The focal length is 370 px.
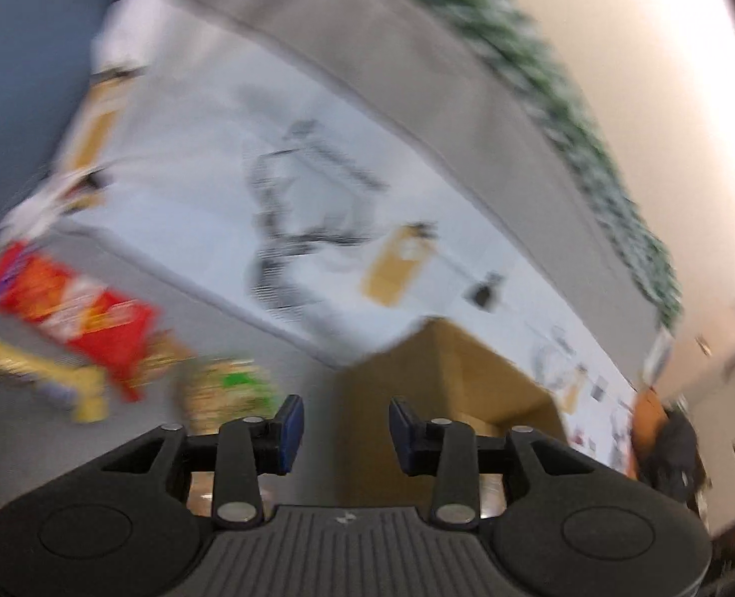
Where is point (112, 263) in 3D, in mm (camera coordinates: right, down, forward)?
(-216, -32, 264)

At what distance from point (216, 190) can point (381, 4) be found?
11.46 inches

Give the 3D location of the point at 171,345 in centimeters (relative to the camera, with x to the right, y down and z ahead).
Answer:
(-15.3, 3.6, 26.2)

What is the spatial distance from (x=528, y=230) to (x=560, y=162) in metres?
0.128

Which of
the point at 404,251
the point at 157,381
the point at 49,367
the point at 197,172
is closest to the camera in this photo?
the point at 49,367

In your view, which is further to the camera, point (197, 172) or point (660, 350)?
point (660, 350)

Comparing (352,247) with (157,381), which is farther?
(352,247)

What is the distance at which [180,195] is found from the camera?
35.9 centimetres

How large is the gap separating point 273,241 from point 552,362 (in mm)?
626

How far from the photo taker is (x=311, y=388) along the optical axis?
35.5 cm

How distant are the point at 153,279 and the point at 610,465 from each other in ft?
4.370

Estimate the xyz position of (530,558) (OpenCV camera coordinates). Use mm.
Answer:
(28, 42, 46)

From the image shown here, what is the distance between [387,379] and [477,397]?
0.174m

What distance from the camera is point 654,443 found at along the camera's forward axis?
0.992m

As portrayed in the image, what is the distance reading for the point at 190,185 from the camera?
14.33 inches

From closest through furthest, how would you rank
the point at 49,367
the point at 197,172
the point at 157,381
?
the point at 49,367, the point at 157,381, the point at 197,172

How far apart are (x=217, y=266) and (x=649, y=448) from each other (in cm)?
147.0

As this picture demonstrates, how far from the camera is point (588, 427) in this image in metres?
0.869

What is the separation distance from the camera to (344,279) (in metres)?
0.484

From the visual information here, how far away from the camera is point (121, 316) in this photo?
9.18 inches

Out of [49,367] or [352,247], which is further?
[352,247]

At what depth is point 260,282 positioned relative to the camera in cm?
39.1

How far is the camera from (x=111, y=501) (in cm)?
5.2
